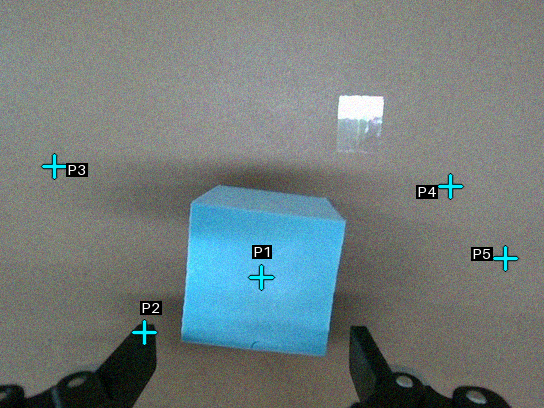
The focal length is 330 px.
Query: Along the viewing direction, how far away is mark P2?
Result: 13.9 cm
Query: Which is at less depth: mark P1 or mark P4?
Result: Mark P1
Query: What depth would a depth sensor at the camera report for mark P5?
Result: 18.7 cm
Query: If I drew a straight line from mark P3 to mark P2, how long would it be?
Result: 10.6 cm
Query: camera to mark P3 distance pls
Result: 17.7 cm
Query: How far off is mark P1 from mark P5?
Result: 14.9 cm
